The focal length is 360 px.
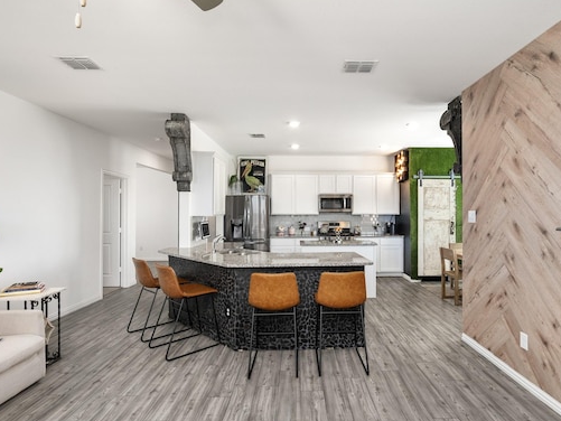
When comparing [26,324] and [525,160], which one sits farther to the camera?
[26,324]

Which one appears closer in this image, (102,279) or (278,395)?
(278,395)

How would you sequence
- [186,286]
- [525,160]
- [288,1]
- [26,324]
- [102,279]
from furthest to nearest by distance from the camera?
1. [102,279]
2. [186,286]
3. [26,324]
4. [525,160]
5. [288,1]

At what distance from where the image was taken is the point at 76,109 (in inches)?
186

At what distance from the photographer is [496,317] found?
3.19 metres

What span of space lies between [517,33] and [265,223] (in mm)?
5407

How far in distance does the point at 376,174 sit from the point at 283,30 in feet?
18.5

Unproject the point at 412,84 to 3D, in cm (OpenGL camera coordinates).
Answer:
(136, 130, -358)

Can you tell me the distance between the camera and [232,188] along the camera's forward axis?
7887mm

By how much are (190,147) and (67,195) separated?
1848 mm

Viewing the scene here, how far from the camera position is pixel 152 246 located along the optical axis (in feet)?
33.2

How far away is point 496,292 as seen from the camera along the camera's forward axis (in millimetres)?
3192

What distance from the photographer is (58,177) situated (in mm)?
5084

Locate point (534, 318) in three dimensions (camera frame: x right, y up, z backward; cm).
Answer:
(199, -84, -264)

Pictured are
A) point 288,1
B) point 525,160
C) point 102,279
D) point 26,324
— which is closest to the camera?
point 288,1

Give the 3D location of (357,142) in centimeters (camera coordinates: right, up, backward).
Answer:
(146, 127, -660)

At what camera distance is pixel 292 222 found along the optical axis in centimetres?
825

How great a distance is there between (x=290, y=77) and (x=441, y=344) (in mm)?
3220

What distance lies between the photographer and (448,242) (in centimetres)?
707

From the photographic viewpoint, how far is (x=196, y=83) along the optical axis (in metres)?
3.69

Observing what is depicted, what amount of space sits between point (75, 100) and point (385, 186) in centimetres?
587

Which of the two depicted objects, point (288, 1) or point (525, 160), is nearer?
point (288, 1)

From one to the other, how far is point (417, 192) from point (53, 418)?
6493 mm
